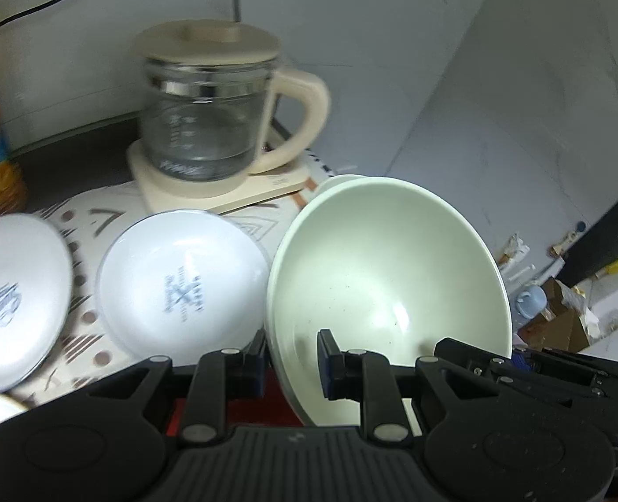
(1) From the camera, how far is the spot at (42, 166) in centimetres?
Solution: 32.3 centimeters
(2) From the camera, how far is the spot at (221, 359) in centimetres?
Solution: 9.3 centimeters
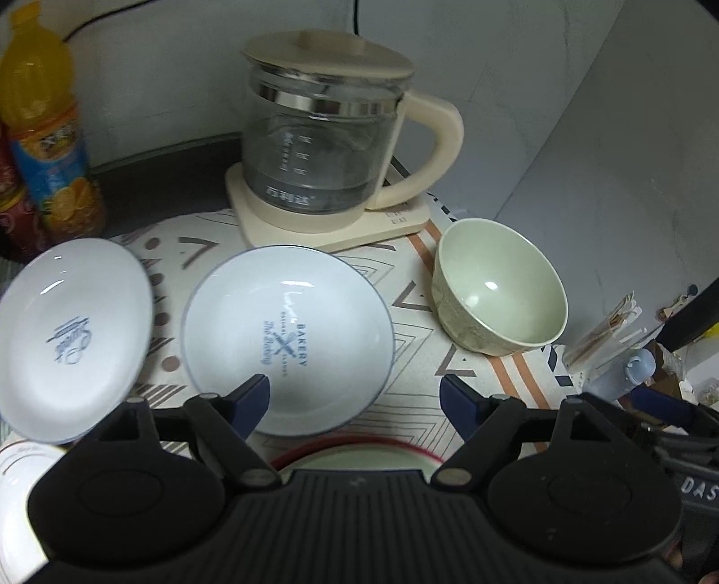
(3) From the camera, how far is the spot at (247, 320) in centimetres?
Solution: 28.7 centimeters
(4) From the camera, how far is the spot at (388, 118) in centimetres?
Solution: 25.9 centimeters
